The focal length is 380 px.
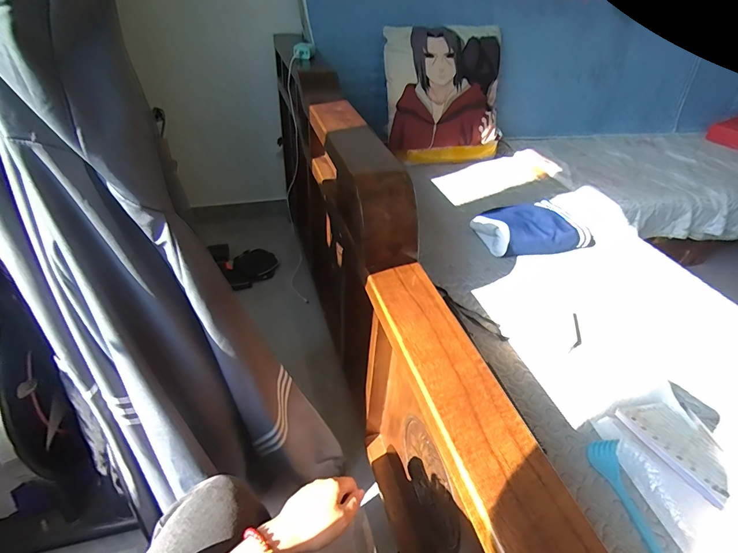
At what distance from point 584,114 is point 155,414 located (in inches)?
67.88

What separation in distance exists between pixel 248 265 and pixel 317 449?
868 mm

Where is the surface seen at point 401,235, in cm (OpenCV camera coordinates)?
(5.2, -6.8, 62.4)

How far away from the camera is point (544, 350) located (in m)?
0.715

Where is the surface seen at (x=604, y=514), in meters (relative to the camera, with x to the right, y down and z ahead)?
(0.315, 0.317, 0.509)

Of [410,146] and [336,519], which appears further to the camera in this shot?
[410,146]

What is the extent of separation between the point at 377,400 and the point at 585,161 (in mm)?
1178

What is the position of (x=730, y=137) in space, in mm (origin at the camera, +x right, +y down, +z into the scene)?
(1513, -582, 1598)

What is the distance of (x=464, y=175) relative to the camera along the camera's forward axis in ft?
4.066

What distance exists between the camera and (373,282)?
1.998ft

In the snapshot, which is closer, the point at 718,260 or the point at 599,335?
the point at 599,335

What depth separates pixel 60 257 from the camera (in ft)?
1.265

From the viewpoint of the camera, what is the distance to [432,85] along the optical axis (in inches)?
44.68

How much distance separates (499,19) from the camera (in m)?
1.236

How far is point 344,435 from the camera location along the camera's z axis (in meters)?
1.030

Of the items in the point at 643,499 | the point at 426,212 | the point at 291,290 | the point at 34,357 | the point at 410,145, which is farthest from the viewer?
the point at 291,290

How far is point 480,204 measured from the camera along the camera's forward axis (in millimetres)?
1128

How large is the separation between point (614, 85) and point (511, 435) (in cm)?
158.6

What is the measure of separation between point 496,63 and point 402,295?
1016 millimetres

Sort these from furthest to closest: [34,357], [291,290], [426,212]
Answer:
[291,290], [426,212], [34,357]

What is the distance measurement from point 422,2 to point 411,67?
0.251 meters

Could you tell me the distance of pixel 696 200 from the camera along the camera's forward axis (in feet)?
4.094

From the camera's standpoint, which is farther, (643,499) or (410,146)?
(410,146)
